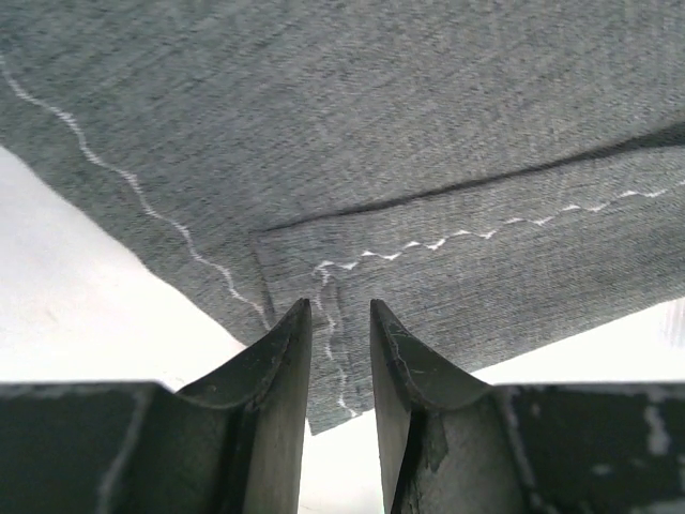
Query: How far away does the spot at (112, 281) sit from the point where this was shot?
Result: 15.4 cm
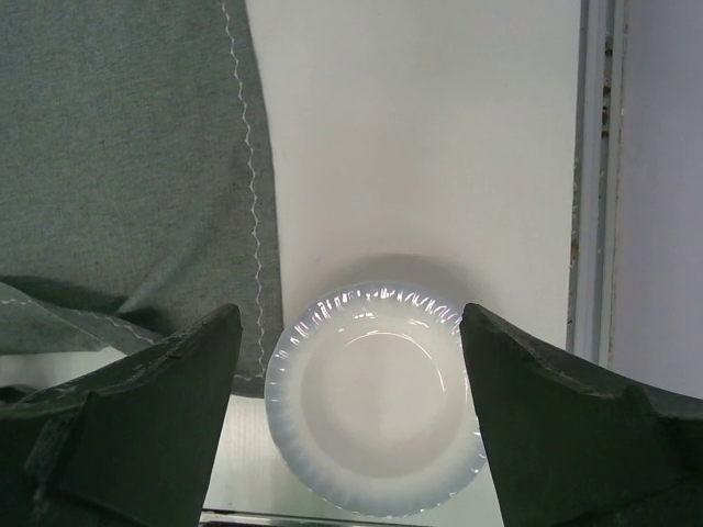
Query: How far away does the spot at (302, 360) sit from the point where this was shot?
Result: 38.7 cm
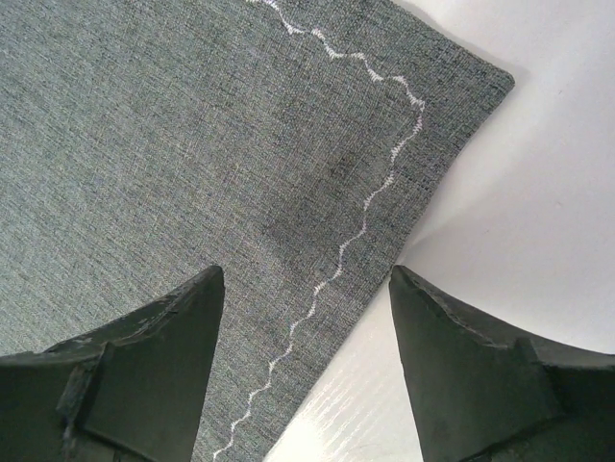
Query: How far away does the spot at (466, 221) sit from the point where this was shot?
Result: 14.3 cm
